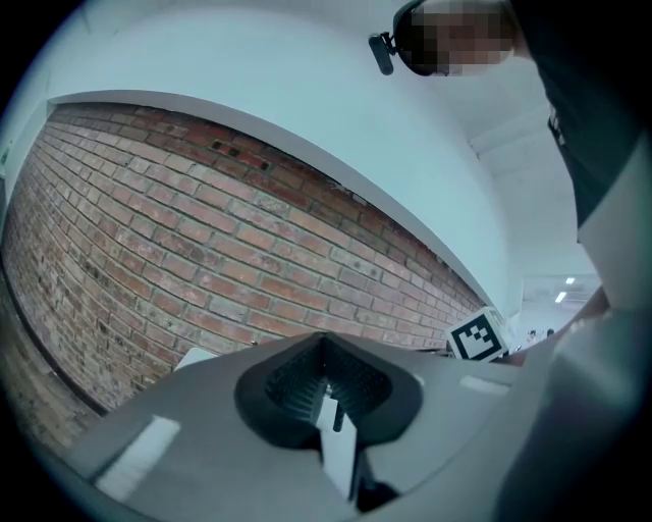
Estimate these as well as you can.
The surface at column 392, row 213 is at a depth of 54cm.
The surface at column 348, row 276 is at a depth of 54cm.
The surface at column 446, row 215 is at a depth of 58cm.
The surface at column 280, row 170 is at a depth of 46cm.
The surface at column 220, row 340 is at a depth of 38cm.
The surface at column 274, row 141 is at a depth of 39cm.
